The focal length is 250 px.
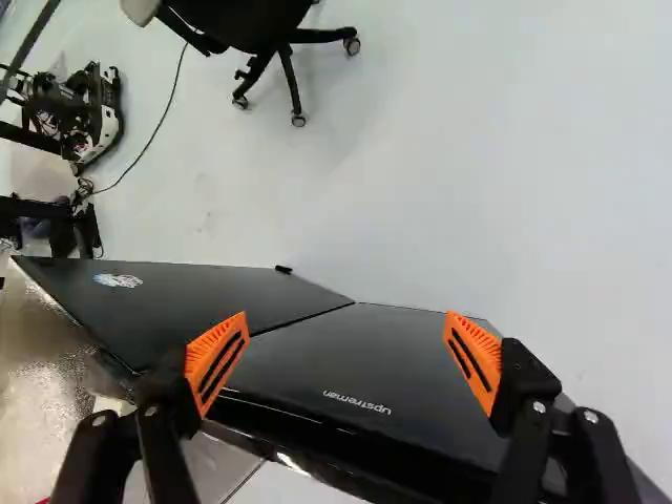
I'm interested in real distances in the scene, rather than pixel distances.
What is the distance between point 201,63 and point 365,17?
0.99 metres

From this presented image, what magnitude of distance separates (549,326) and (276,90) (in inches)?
58.74

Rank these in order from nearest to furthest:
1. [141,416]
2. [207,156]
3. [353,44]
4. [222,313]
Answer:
1. [141,416]
2. [222,313]
3. [353,44]
4. [207,156]

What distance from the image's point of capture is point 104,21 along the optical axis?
1878mm

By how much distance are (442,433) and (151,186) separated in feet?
6.31

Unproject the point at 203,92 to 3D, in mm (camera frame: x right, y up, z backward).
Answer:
(-810, 958, -1399)

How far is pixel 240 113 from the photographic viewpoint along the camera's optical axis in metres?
1.29

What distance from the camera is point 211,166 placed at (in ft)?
4.41

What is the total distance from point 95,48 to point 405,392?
3.22 m

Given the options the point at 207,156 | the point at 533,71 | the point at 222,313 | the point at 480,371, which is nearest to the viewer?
the point at 480,371

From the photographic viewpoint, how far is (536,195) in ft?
2.68

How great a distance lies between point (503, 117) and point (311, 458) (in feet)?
3.60

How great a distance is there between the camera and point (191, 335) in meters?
0.36

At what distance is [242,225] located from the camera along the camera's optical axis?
124.4 cm

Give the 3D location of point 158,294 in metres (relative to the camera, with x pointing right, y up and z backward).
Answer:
(-0.345, -0.059, -0.455)

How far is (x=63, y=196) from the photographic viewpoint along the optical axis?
5.888ft

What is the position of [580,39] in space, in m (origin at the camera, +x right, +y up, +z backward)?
(0.773, 0.738, -0.785)

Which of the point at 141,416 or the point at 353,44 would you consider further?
the point at 353,44

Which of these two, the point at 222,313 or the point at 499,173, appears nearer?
the point at 222,313

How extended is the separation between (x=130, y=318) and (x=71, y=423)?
14.8 centimetres

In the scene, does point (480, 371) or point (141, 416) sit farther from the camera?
point (480, 371)

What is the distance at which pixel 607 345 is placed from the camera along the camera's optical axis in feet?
2.39

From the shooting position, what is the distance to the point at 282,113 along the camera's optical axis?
3.908 feet
